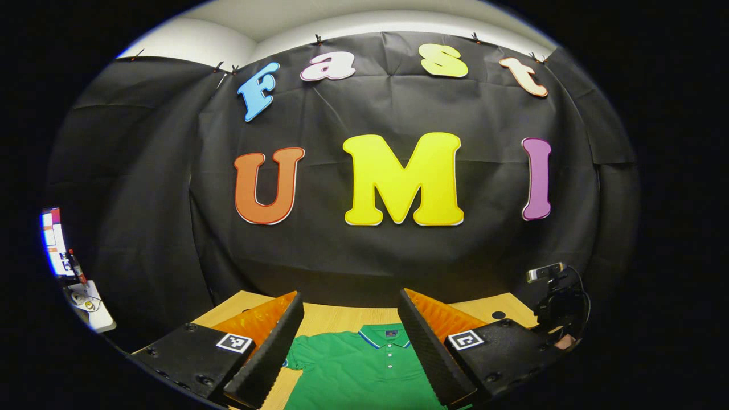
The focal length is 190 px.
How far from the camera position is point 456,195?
17.80 inches

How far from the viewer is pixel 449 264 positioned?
474mm

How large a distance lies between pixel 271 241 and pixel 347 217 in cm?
27.3

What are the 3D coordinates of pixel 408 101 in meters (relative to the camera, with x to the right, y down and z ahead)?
(0.135, -0.371, 0.458)

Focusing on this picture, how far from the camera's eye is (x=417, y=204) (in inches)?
18.48

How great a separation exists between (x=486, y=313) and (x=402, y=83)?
0.865 m

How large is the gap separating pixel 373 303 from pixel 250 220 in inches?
20.37

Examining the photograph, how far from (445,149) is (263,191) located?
1.868ft

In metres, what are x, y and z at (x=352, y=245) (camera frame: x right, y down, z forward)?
(-0.033, 0.122, 0.505)

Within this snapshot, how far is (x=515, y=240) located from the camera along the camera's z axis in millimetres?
435

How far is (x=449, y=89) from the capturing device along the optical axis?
0.420 meters

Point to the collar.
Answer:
(386,336)

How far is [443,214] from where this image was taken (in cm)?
45.9

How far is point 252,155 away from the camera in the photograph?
521 mm

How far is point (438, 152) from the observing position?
448 millimetres
